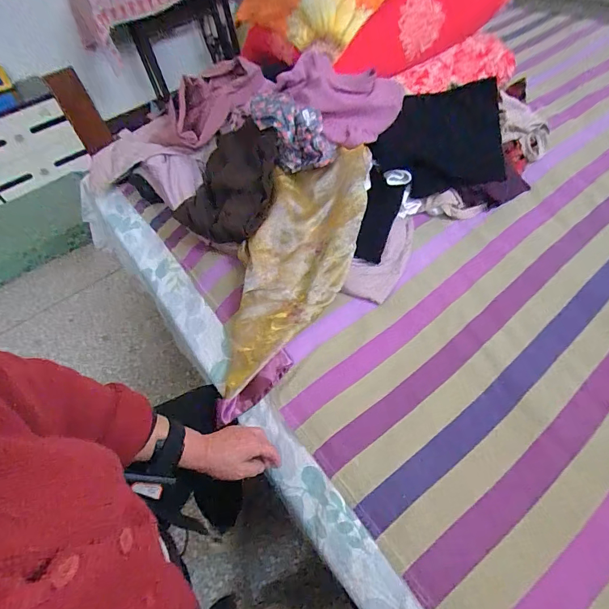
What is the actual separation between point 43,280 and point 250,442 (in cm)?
180.8

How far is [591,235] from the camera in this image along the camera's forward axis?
2.518 ft

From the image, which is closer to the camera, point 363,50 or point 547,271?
point 547,271

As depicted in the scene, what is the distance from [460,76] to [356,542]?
3.714 feet

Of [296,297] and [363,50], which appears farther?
[363,50]

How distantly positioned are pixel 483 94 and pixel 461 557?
87.2cm

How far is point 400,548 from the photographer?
46.1 centimetres

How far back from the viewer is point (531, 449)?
50.6 centimetres

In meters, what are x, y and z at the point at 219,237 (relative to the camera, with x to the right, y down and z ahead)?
(-0.187, -0.147, 0.826)

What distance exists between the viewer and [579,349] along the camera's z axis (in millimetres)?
592

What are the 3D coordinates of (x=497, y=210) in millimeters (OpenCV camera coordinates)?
(423, -208, 831)

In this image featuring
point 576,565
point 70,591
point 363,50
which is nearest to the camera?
point 70,591

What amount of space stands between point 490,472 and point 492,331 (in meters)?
0.235

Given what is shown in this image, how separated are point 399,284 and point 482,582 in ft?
1.523

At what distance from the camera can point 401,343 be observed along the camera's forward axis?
641 millimetres

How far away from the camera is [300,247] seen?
29.45 inches

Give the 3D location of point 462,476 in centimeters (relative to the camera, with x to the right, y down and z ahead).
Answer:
(20.7, 22.5, 49.6)

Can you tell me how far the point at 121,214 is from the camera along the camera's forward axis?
1.056 metres

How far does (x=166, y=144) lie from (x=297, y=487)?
91.6 cm

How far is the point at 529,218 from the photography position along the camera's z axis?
2.655ft

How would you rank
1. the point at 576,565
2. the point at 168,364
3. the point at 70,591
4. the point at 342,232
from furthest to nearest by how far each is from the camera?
the point at 168,364 → the point at 342,232 → the point at 576,565 → the point at 70,591

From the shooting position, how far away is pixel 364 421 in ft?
1.846

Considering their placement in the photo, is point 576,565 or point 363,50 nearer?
point 576,565
